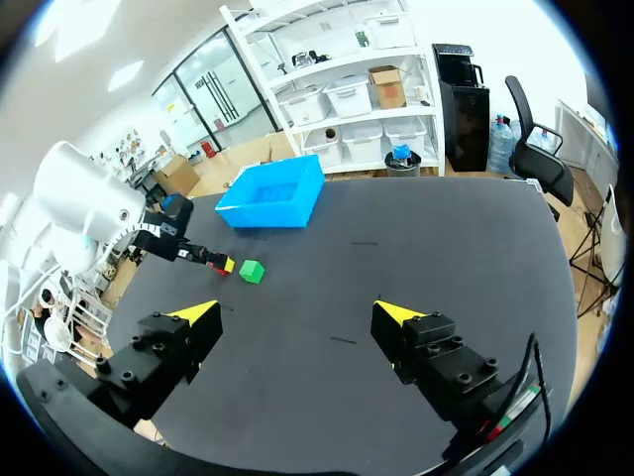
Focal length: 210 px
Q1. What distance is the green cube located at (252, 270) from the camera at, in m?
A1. about 0.353 m

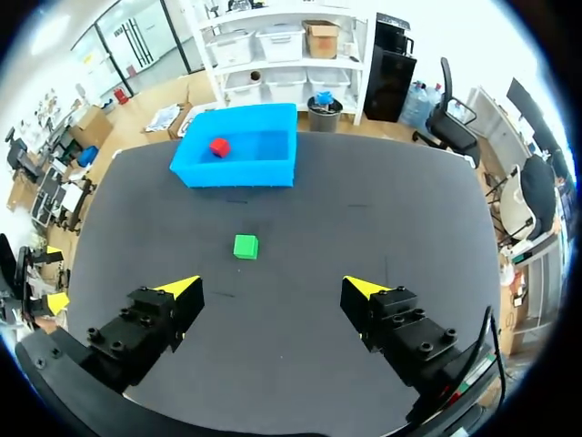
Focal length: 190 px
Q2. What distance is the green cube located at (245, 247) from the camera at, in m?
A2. about 0.269 m

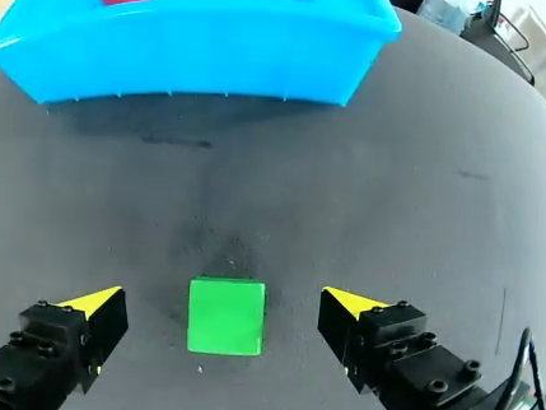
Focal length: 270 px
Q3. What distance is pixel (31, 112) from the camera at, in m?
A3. about 0.124 m

